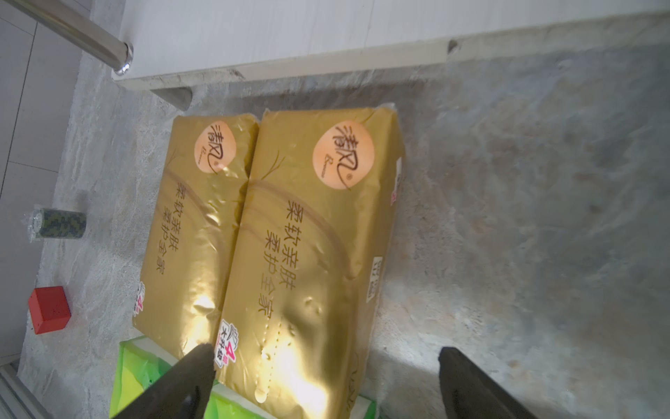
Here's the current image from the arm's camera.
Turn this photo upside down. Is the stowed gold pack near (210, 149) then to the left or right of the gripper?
right

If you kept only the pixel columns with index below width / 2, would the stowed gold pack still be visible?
yes

